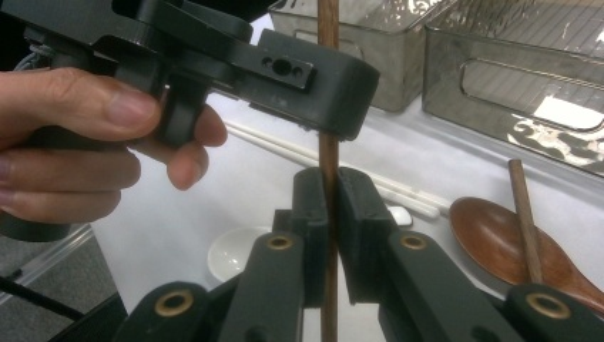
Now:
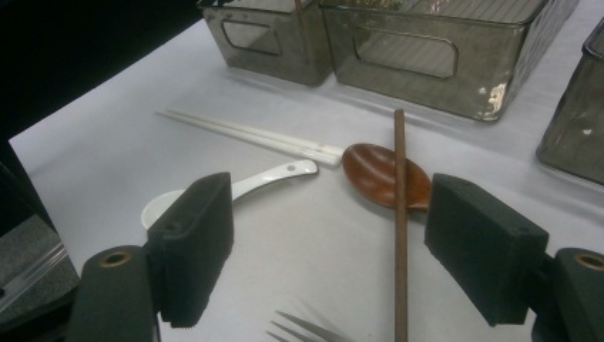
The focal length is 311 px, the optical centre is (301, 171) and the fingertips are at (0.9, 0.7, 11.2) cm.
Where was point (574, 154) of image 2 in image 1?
out of view
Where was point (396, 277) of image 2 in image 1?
out of view
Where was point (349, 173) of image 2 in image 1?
[460, 232]
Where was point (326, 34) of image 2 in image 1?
[425, 59]
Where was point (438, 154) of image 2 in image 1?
[565, 219]
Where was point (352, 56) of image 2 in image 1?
[453, 87]
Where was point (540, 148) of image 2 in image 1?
out of view
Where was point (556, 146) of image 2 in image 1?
out of view
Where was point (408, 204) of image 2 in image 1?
[549, 288]
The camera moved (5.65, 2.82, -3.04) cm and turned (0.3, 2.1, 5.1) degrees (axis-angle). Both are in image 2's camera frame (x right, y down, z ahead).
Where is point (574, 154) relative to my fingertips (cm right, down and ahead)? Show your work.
Same point in image 1: out of view, so can't triangulate
Depth ≈ 17.4 cm
Right of the camera ≈ 15.5 cm
Down from the camera ≈ -0.9 cm
From the fingertips = (right, down, depth) - fingertips = (15.5, -0.9, 17.4) - (0.9, 0.7, 11.2) = (14.6, -1.6, 6.2) cm
Would closing now pinch that exact spot? no
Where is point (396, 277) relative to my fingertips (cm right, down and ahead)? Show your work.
Same point in image 1: out of view, so can't triangulate
Depth ≈ 16.7 cm
Right of the camera = (x - centre x) × depth / focal length = (396 - 301) × 16.7 / 311 = 5.1 cm
Down from the camera = (y - centre y) × depth / focal length = (277 - 171) × 16.7 / 311 = 5.7 cm
From the fingertips = (right, down, depth) - fingertips = (5.1, 5.7, 16.7) - (0.9, 0.7, 11.2) = (4.2, 5.0, 5.5) cm
Would closing now pinch that exact spot? no
